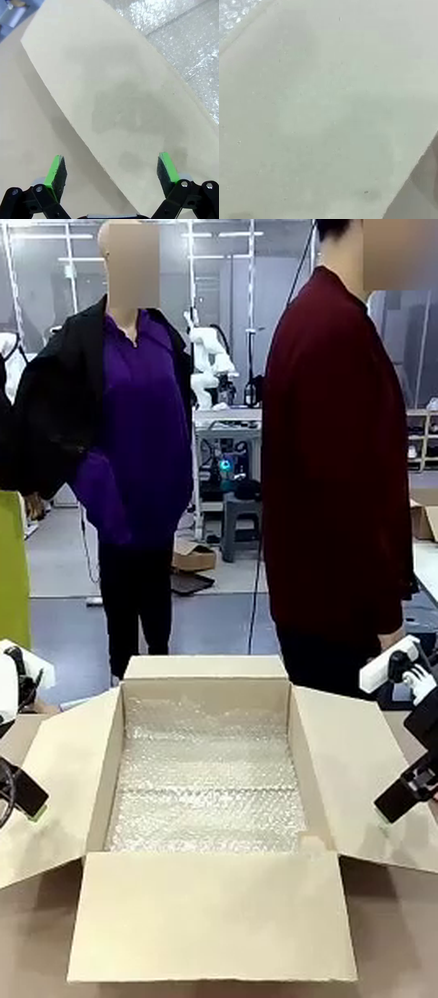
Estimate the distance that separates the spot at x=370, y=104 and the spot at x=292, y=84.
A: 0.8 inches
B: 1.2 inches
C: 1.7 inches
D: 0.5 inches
C
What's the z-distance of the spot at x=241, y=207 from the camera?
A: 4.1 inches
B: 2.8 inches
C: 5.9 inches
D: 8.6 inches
C
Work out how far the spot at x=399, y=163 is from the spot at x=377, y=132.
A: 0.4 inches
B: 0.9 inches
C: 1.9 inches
B
